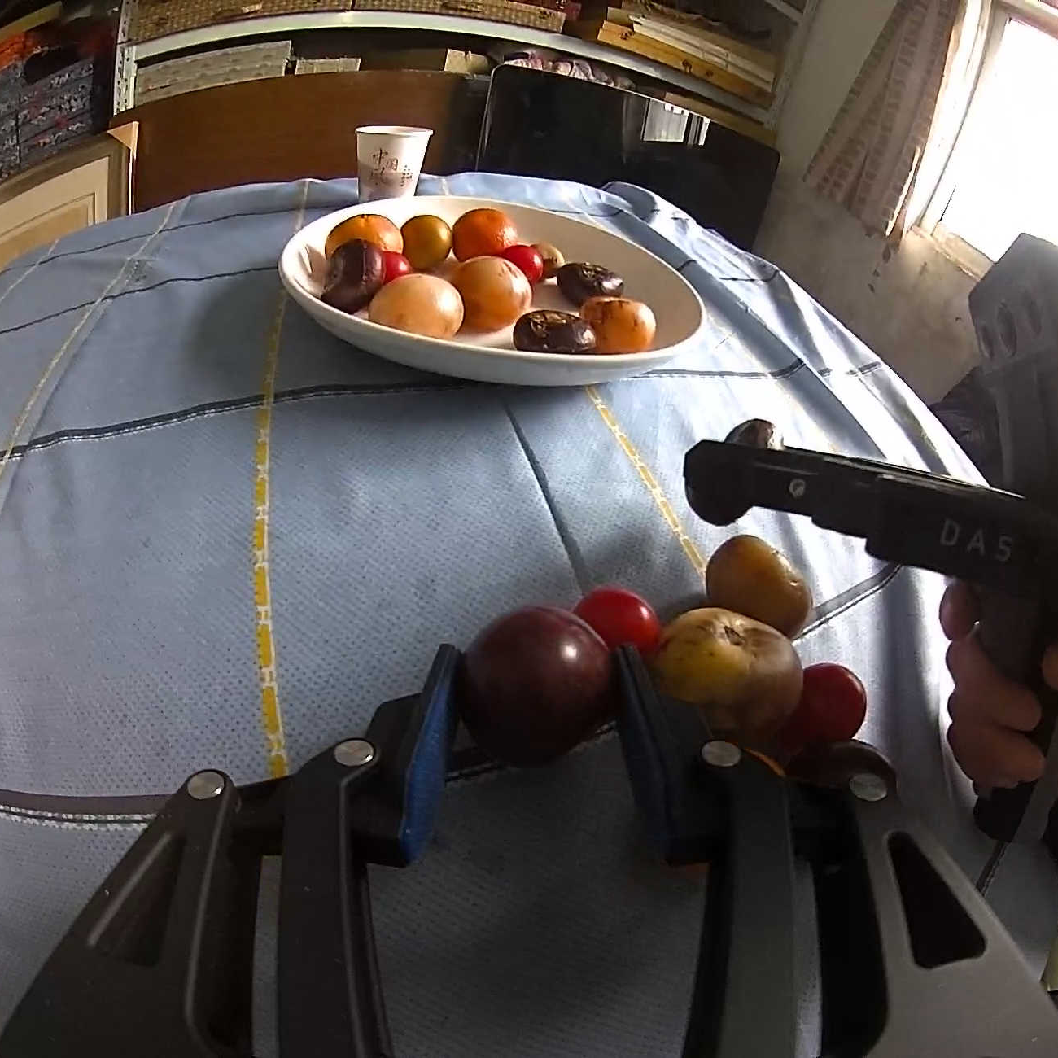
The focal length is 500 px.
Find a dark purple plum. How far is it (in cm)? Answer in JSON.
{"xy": [535, 692], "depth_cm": 10.1}
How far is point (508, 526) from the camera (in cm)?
18.3
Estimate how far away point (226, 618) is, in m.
0.14
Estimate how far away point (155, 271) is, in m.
0.26
